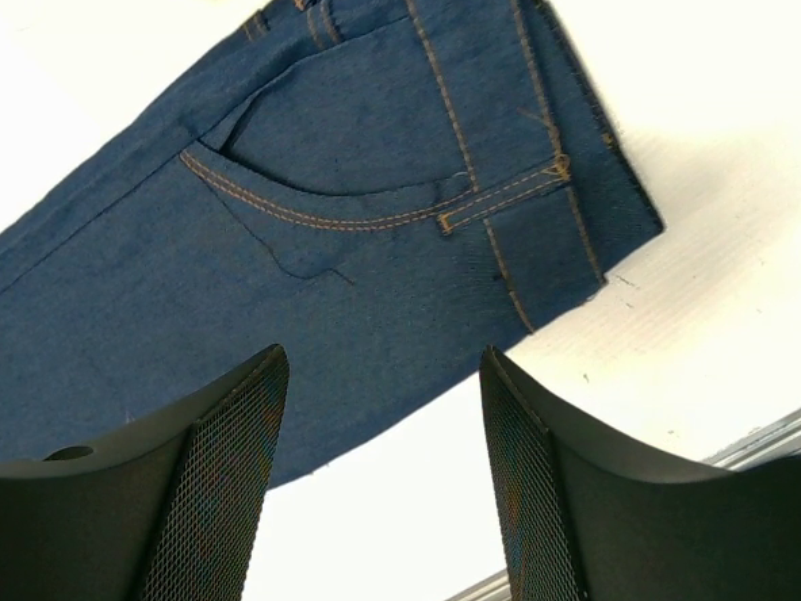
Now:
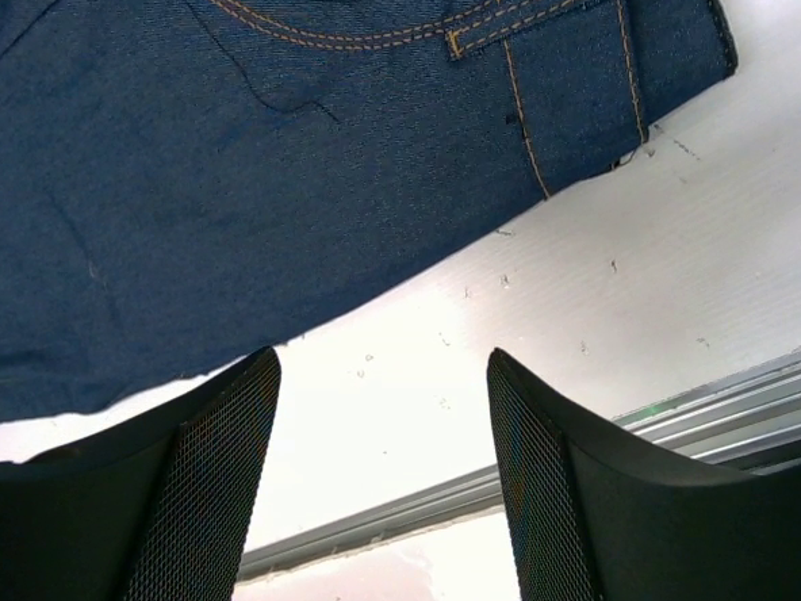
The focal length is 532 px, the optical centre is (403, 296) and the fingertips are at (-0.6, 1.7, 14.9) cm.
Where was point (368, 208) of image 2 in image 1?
[382, 351]
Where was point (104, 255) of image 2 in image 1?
[144, 406]
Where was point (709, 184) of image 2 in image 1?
[650, 306]
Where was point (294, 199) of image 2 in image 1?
[316, 348]
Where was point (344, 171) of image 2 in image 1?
[359, 322]
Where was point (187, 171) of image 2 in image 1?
[219, 329]
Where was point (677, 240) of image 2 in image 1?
[632, 352]
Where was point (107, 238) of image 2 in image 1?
[146, 391]
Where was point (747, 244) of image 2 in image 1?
[691, 350]
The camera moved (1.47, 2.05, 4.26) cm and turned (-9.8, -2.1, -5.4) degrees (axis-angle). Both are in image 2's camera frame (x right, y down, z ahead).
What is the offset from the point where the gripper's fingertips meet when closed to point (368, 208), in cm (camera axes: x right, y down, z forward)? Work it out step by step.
Same point in image 1: (382, 351)
Lens distortion: small
With the camera's turn undone = (382, 351) rotated by (9.8, 2.1, 5.4) degrees = (401, 259)
Parallax in y = 259 - 208 = 51 px
Pixels from centre = 259 - 296 = -37 px
Depth = (focal length · move down - pixels from centre · move ahead) / parallax = (532 · 2.05 - (-37) · 4.26) / 51 = (1090.6 - (-157.62)) / 51 = 1248.22 / 51 = 24.5 cm
Right of the camera = (x - centre x) · depth / focal length = (368 - 403) · 24.5 / 532 = -1.6 cm
Down from the camera = (y - centre y) · depth / focal length = (208 - 296) · 24.5 / 532 = -4.1 cm
Offset = (right, down, depth) - fingertips = (-1.6, -4.1, 24.5) - (-0.6, 1.7, 14.9) = (-1.0, -5.8, 9.6) cm
Is that point where the fingertips would close? no
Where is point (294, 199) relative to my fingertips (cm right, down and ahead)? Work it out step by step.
Same point in image 1: (316, 348)
Lens distortion: small
With the camera's turn undone = (316, 348) rotated by (9.8, 2.1, 5.4) degrees = (336, 249)
Parallax in y = 249 - 199 = 50 px
Pixels from centre = 249 - 296 = -47 px
Depth = (focal length · move down - pixels from centre · move ahead) / parallax = (532 · 2.05 - (-47) · 4.26) / 50 = (1090.6 - (-200.22)) / 50 = 1290.82 / 50 = 25.8 cm
Right of the camera = (x - centre x) · depth / focal length = (294 - 403) · 25.8 / 532 = -5.3 cm
Down from the camera = (y - centre y) · depth / focal length = (199 - 296) · 25.8 / 532 = -4.7 cm
Offset = (right, down, depth) - fingertips = (-5.3, -4.7, 25.8) - (-0.6, 1.7, 14.9) = (-4.7, -6.4, 10.9) cm
Is that point where the fingertips would close? no
